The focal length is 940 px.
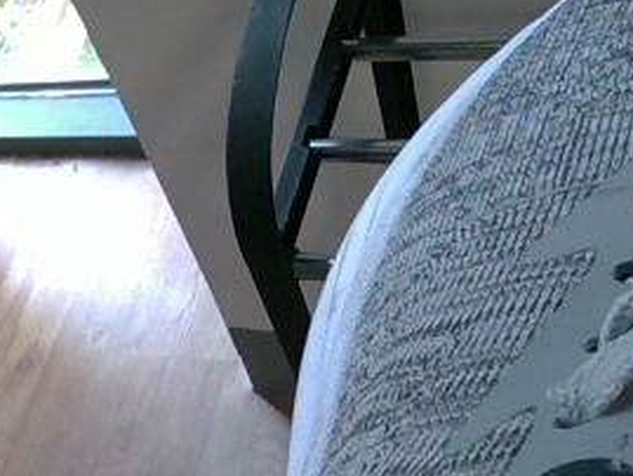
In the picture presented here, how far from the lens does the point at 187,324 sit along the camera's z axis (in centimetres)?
100.8

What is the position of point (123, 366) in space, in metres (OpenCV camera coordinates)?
(-0.206, 0.136, 0.987)

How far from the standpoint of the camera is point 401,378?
10.6 cm

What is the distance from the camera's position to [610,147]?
12.4 centimetres

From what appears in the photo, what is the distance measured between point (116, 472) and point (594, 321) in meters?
0.859

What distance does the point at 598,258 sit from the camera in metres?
0.107

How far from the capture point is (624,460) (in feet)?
0.261

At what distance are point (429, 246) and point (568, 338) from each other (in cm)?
2.8

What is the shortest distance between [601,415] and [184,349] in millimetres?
919

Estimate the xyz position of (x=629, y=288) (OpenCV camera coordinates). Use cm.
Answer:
(3.1, 0.5, 9.9)

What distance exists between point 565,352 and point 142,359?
924 mm

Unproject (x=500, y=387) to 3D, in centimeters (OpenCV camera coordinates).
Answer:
(1.9, 1.5, 9.7)

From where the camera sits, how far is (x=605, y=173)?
12.1cm

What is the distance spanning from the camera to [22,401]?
0.984 metres

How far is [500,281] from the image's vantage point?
0.110 m

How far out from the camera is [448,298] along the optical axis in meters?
0.113

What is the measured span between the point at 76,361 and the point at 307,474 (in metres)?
0.939
